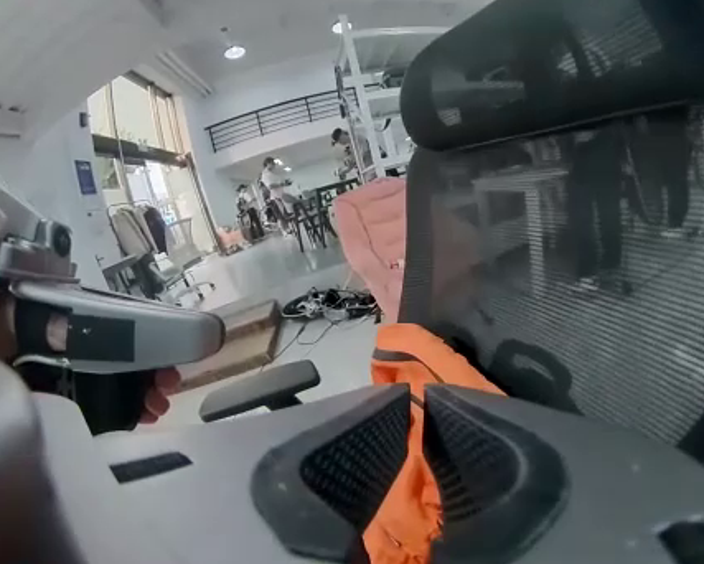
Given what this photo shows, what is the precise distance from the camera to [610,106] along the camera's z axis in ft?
0.307

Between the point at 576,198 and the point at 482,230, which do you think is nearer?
the point at 576,198

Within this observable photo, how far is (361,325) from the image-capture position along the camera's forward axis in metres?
1.781

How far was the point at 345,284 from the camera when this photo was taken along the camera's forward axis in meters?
2.217

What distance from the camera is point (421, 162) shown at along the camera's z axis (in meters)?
0.365

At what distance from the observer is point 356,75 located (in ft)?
3.919

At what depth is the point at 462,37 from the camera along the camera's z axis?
188 mm

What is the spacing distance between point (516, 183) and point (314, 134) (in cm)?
773.7

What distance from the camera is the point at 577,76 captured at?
0.337 feet

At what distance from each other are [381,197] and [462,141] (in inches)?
48.07

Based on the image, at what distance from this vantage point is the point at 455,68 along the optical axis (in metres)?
0.208

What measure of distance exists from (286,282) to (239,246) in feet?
14.131

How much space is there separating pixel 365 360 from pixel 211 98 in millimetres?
8187

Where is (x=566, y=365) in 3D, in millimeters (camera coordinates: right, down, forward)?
(188, 82, 168)

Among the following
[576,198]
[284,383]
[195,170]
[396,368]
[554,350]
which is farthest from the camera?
[195,170]

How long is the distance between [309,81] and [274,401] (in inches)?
320.85

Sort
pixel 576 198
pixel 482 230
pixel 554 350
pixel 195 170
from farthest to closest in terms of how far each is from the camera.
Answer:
1. pixel 195 170
2. pixel 482 230
3. pixel 554 350
4. pixel 576 198

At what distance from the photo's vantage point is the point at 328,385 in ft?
4.543

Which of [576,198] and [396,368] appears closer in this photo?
[576,198]

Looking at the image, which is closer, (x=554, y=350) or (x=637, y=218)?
(x=637, y=218)

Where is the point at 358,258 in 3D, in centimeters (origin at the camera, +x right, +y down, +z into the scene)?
(3.1, -11.9, 123.8)

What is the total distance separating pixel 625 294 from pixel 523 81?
21.1 cm

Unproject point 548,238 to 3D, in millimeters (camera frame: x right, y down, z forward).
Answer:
(183, -39, 185)
